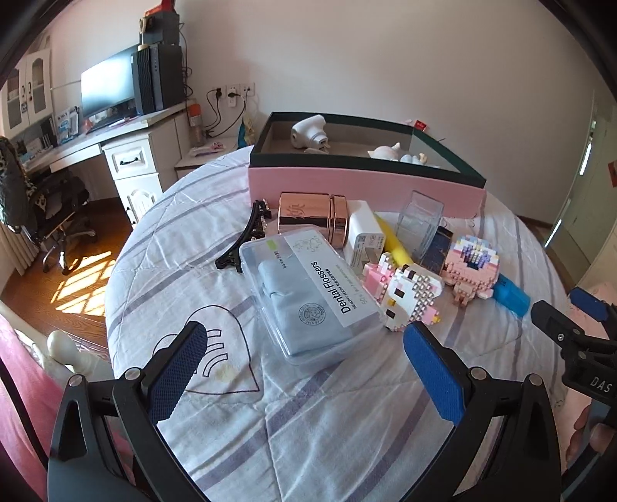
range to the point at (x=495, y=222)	25.2 cm
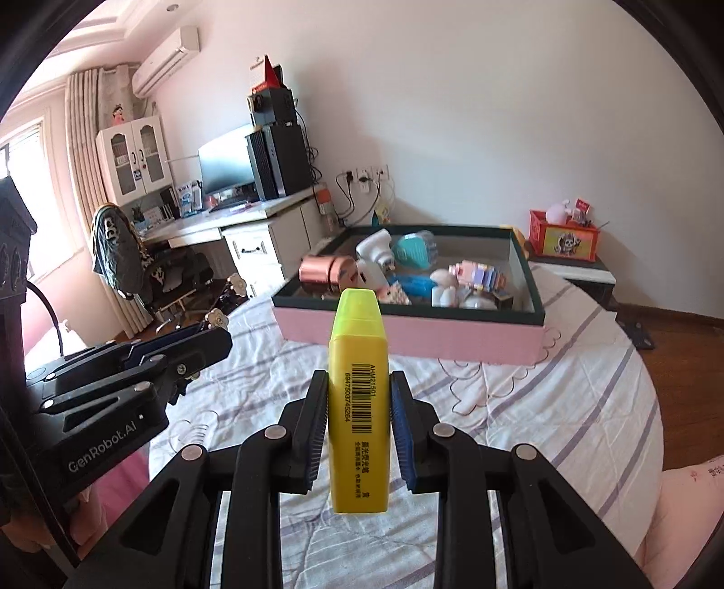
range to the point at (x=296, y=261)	130.6 cm
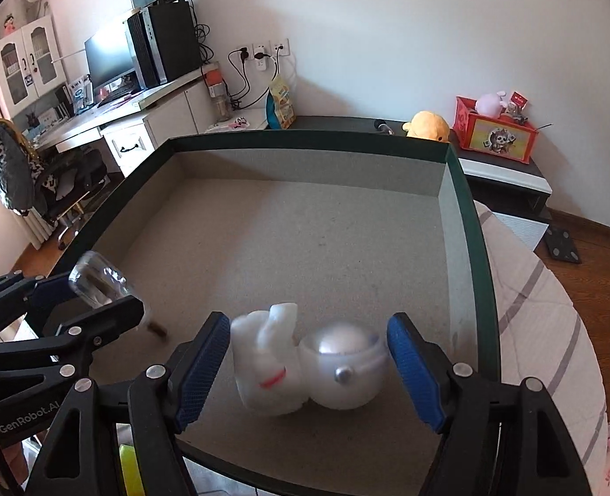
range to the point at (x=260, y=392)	9.3 cm
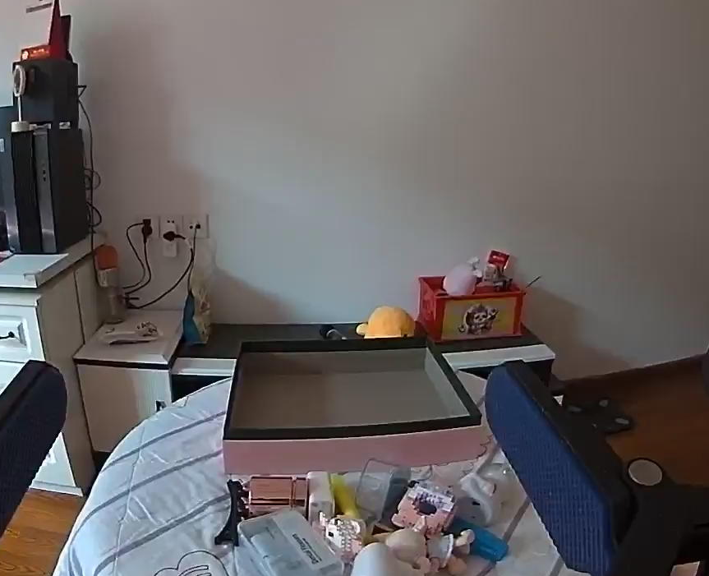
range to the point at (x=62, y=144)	128.3 cm
